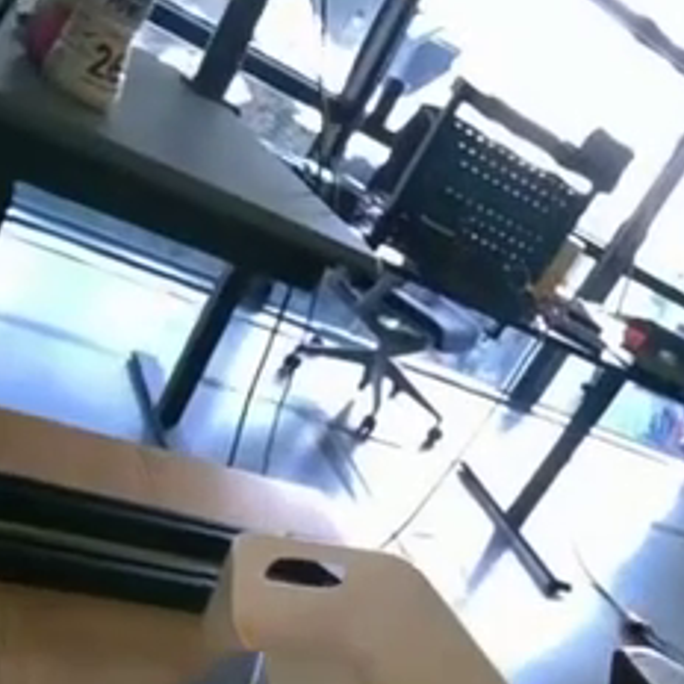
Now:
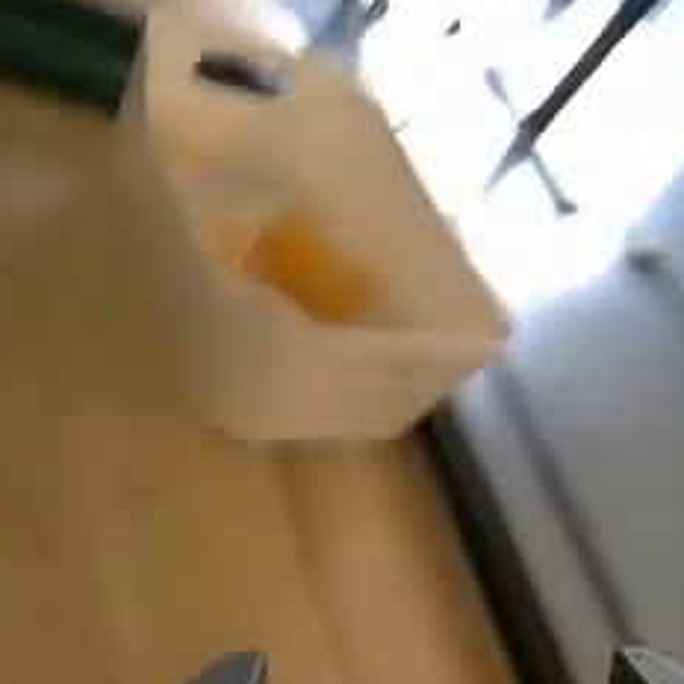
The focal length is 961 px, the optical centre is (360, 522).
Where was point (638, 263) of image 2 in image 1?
[631, 631]
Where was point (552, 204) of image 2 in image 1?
[542, 586]
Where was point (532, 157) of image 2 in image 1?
[514, 546]
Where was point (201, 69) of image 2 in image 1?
[275, 572]
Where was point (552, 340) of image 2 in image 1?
out of view
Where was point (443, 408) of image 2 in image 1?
out of view
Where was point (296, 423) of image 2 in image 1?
out of view
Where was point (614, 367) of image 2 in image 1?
out of view
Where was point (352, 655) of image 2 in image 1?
out of view
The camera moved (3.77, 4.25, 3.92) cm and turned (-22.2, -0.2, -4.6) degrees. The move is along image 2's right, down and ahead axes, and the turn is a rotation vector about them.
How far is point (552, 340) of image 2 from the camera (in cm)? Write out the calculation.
In image 1: out of view, so can't triangulate
Depth ≈ 252.6 cm
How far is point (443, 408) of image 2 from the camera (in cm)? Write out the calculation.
In image 1: out of view, so can't triangulate
Depth ≈ 50.5 cm
